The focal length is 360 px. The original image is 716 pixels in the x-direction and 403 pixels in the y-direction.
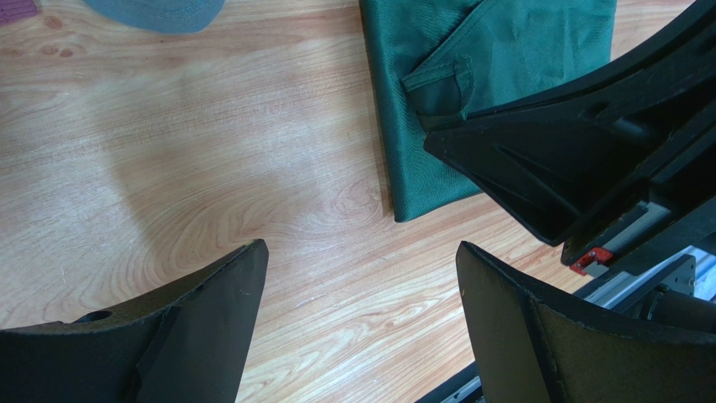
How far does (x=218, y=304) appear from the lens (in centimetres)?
9.9

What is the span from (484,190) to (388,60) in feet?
0.301

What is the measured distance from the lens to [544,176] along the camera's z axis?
16.0 centimetres

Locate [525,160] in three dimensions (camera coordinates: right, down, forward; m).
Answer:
(0.075, -0.019, 0.161)

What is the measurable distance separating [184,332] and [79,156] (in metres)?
0.120

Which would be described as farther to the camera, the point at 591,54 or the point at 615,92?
the point at 591,54

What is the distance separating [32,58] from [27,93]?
14 mm

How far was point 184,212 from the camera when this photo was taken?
0.178 m

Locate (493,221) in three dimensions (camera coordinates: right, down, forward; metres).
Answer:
(0.106, 0.015, 0.281)

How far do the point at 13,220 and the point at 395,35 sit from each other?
0.202m

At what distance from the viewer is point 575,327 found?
0.219 ft

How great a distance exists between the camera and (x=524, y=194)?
173 mm

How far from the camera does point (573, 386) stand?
0.066 meters

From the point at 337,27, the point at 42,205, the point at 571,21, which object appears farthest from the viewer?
the point at 571,21

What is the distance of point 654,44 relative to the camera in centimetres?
13.0

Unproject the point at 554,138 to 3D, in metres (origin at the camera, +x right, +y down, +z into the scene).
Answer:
(0.081, -0.026, 0.148)

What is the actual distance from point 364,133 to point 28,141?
0.507 feet

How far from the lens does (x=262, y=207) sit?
0.643 feet

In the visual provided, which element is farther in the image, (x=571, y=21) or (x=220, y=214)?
(x=571, y=21)

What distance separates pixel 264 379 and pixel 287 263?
71mm

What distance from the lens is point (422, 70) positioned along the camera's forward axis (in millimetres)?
217

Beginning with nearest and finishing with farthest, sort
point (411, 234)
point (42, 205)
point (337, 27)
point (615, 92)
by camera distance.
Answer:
point (615, 92), point (42, 205), point (337, 27), point (411, 234)
